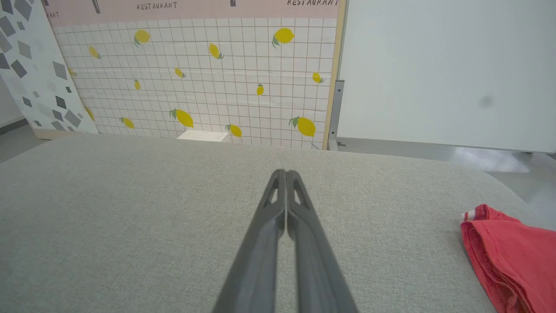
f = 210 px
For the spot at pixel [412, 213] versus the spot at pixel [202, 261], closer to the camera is the spot at pixel [202, 261].
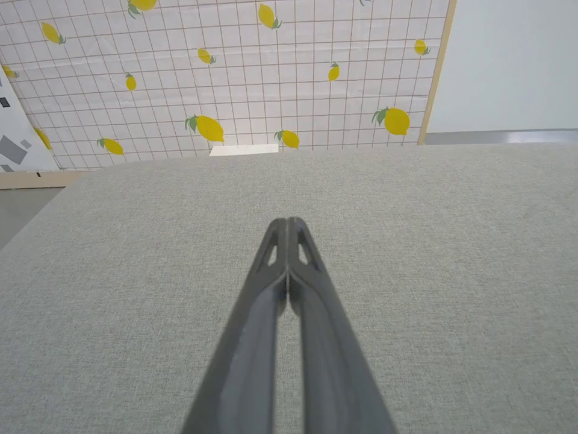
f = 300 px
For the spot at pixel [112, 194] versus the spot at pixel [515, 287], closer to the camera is the spot at pixel [515, 287].
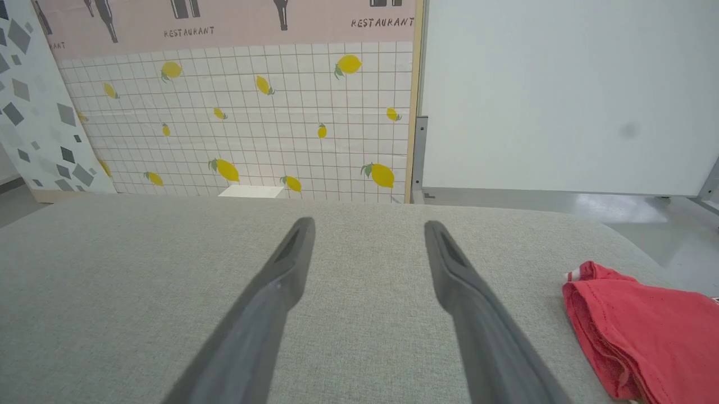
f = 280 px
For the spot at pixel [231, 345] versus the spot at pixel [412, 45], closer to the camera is the spot at pixel [231, 345].
